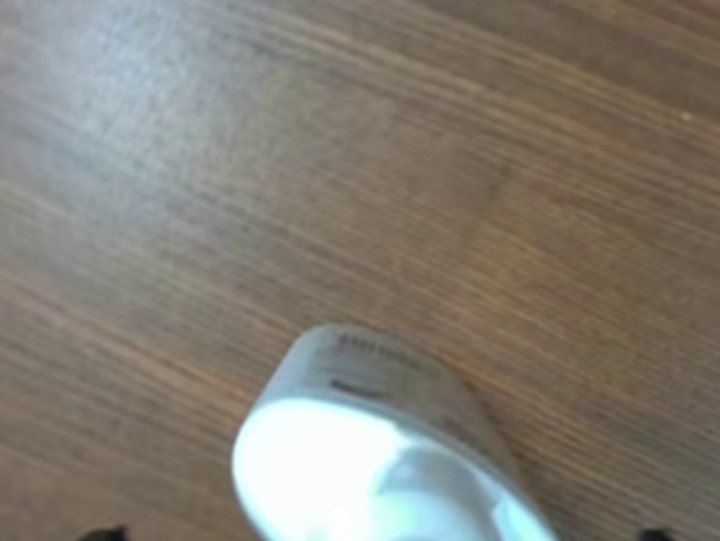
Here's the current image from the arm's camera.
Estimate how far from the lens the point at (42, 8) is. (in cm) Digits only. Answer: 22.3
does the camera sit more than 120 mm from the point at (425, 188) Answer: yes
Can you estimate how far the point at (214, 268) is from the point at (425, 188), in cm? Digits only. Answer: 6.4
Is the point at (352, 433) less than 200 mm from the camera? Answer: yes
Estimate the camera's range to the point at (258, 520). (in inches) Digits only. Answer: 5.2
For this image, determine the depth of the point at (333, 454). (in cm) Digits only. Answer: 12.4
